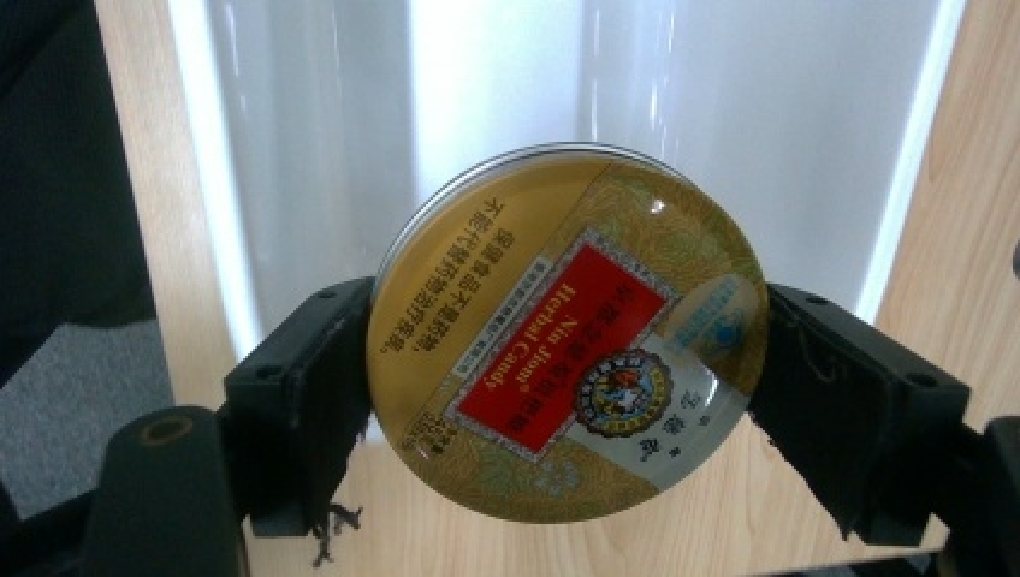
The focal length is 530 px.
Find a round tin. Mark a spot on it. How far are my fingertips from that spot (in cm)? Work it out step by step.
Where the fingertips would meet: pixel (550, 318), depth ~ 11.2 cm
Round tin: pixel (568, 328), depth ~ 8.4 cm
Forward = object depth - fingertip depth = 8.4 - 11.2 = -2.8 cm
Right of the fingertips ~ 0.1 cm
Down from the fingertips ~ 0.0 cm
Distance = sqrt(forward**2 + right**2 + down**2) = sqrt((-2.8)**2 + 0.1**2 + 0.0**2) = 2.8 cm
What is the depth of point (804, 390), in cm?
8.4
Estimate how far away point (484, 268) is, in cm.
8.1
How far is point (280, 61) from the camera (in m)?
0.217
